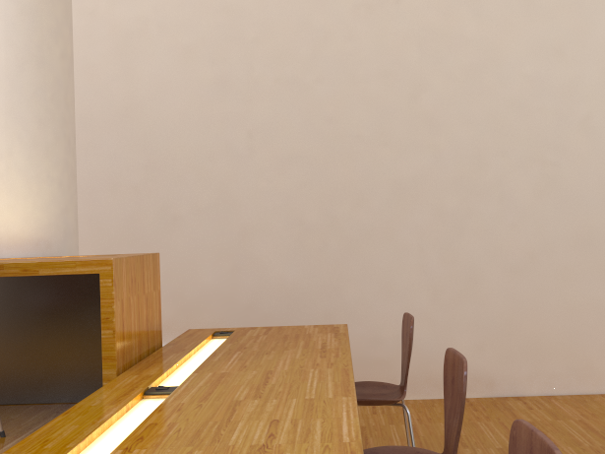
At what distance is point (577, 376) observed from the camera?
535 cm

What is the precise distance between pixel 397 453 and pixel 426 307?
2.86m

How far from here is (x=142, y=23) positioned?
5.46 metres

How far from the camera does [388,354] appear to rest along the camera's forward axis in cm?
540

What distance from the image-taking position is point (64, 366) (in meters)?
3.65

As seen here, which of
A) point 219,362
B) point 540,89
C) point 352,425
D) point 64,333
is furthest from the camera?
point 540,89

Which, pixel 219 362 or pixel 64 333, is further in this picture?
pixel 64 333

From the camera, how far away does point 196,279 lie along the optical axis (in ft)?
17.9

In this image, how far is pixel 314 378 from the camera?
104 inches

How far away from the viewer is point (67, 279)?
3.65 m

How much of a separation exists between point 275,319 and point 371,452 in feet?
9.42

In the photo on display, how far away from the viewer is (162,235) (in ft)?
17.9

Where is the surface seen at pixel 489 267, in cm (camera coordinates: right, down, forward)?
(115, 25, 537)

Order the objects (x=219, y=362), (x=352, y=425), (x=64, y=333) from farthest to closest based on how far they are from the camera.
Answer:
(x=64, y=333) → (x=219, y=362) → (x=352, y=425)

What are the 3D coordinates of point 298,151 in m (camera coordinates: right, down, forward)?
(-0.02, -0.47, 5.42)

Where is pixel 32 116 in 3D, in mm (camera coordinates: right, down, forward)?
(-1160, -474, 3739)

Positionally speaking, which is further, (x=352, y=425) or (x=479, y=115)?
(x=479, y=115)

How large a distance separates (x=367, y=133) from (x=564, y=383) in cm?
194

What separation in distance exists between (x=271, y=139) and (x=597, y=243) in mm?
2107

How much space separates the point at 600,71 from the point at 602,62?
0.06 meters

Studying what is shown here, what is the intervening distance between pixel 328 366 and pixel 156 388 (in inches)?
23.0

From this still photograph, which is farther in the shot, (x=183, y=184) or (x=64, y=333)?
(x=183, y=184)

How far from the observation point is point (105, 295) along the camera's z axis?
291 cm
